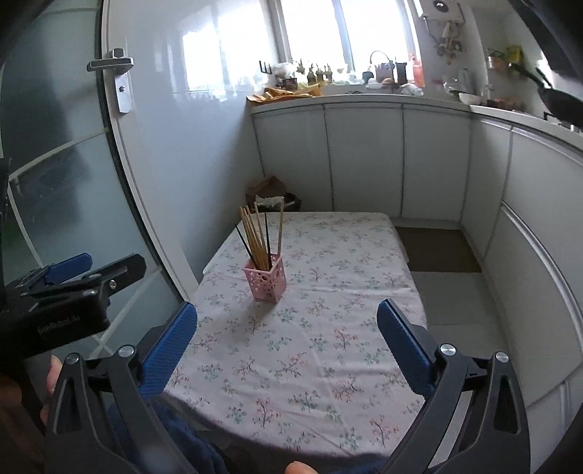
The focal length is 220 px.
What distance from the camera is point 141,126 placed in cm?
50.3

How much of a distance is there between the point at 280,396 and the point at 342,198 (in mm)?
1112

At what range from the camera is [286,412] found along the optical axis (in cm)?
31.0

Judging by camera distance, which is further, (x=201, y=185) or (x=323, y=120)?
(x=323, y=120)

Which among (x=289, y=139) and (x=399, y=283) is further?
(x=289, y=139)

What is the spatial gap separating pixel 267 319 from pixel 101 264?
40.4 cm

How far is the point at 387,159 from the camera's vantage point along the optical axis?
1.046 m

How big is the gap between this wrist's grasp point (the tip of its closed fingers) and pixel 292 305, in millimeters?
424

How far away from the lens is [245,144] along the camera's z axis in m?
1.097

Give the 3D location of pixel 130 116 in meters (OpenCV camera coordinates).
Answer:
(-0.362, -0.288, 0.361)

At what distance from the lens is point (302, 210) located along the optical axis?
54.44 inches

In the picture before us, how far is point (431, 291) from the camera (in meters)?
0.840

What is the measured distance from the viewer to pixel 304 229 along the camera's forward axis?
804 millimetres

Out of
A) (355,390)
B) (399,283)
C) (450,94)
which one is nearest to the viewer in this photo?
(355,390)

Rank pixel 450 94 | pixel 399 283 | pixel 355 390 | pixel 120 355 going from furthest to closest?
pixel 450 94 → pixel 399 283 → pixel 355 390 → pixel 120 355

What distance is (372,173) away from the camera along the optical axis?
1120mm

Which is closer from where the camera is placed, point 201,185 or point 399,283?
point 399,283

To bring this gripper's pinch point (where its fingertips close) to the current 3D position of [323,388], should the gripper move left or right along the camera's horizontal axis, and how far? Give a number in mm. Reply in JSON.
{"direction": "right", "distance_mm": 64}

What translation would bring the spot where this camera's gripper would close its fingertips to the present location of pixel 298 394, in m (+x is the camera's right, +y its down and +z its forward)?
(0.019, 0.240, 0.210)

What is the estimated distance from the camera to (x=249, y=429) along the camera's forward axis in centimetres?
28.6

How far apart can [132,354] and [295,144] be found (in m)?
1.240

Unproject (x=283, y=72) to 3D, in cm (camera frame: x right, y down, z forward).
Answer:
(-3.4, -127.5, 134.6)

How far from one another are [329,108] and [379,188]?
1.687 feet

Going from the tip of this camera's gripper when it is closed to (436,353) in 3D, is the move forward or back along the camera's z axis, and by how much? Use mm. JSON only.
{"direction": "back", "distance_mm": 64}

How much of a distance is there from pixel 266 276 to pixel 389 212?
0.990 meters

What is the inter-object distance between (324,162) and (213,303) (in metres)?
0.937

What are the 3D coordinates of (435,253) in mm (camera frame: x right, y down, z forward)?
(794, 61, 1023)
